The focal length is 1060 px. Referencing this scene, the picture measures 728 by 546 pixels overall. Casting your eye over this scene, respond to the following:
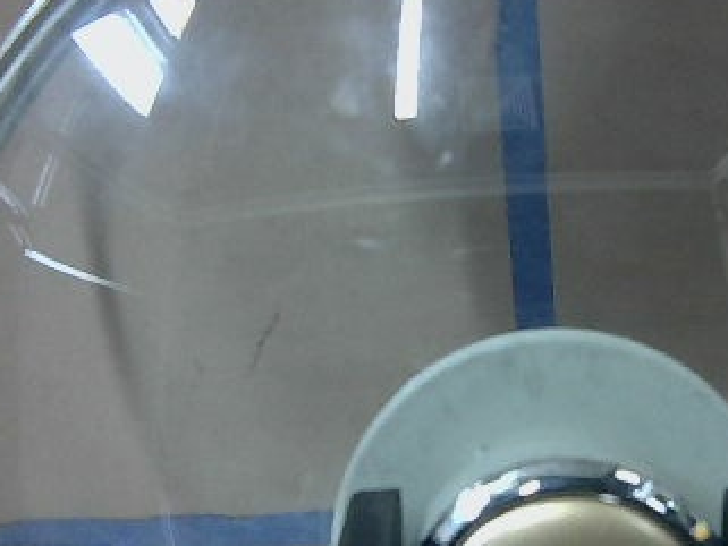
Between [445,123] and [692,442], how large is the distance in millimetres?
135

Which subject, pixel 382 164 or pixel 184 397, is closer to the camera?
pixel 382 164

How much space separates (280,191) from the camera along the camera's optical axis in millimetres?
274

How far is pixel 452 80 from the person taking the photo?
0.262 m

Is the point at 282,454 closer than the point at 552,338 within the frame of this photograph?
No

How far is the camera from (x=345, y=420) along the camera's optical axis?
0.938 feet

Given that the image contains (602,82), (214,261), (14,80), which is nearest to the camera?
(14,80)

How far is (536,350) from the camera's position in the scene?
0.513 ft

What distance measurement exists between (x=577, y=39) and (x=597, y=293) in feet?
0.212

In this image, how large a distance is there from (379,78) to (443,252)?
47 millimetres

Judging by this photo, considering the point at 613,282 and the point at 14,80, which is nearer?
the point at 14,80

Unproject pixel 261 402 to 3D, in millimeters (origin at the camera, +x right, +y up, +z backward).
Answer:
(-27, -35, -288)

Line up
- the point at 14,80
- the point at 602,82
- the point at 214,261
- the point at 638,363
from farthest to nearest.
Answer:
the point at 214,261 → the point at 602,82 → the point at 14,80 → the point at 638,363

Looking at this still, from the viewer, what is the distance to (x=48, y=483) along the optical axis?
0.991 ft

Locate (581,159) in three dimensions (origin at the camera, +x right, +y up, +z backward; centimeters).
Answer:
(5.4, 2.8, -26.2)

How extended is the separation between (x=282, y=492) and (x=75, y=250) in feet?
0.276

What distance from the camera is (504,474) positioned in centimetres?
13.7

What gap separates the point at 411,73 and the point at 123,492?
0.455ft

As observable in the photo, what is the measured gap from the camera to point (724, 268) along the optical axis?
10.43 inches

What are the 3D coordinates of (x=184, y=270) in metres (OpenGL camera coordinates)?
(-0.046, 0.001, -0.282)

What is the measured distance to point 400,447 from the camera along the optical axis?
15.8cm

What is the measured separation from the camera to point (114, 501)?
0.986ft

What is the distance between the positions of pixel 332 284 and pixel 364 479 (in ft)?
0.396
